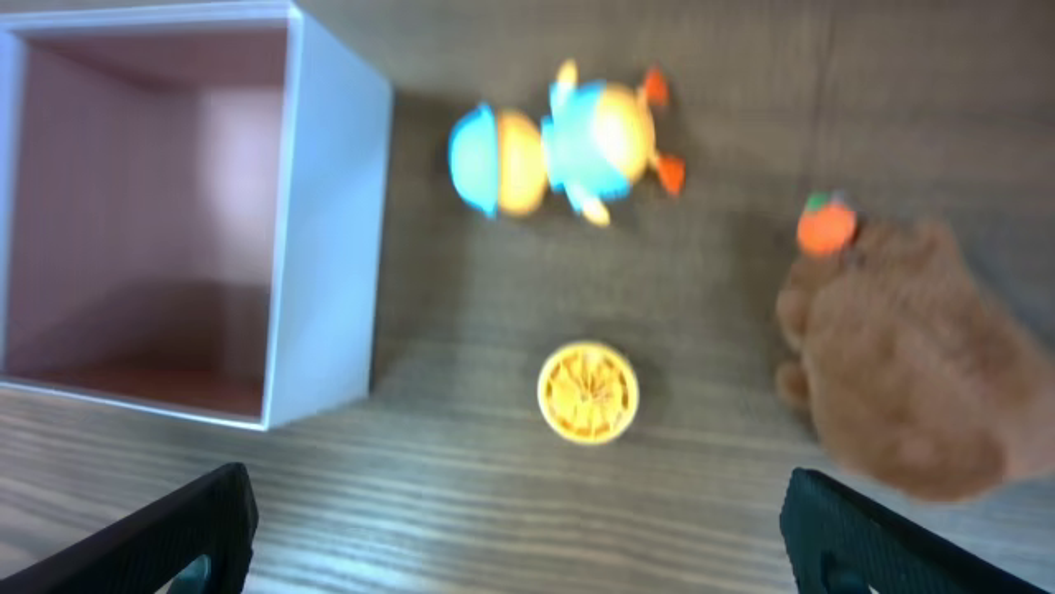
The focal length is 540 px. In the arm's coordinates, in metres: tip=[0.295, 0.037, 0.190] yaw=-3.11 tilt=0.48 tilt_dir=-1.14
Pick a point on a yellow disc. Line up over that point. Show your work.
Yellow disc: at (587, 380)
Going straight down, the gripper lands at: (596, 368)
Offset right in the image ≈ -0.004 m
Offset up in the image ≈ -0.006 m
Image right, in the arm's axes = (cos(yaw), sin(yaw)) = (cos(-3.11), sin(-3.11)) = (-1.000, -0.032)
Image up, in the arm's axes = (-sin(yaw), cos(yaw)) = (0.032, -1.000)
Move = offset right · image right + offset up · image up = -0.004 · (-1.000, -0.032) + (-0.006) · (0.032, -1.000) = (0.004, 0.006) m
Goal = tip + move = (0.295, 0.037) + (0.004, 0.006) = (0.299, 0.043) m
Length of the move = √(0.004² + 0.006²) = 0.007 m
Lined up before the move (within 0.02 m)? 0.007 < 0.02, so yes
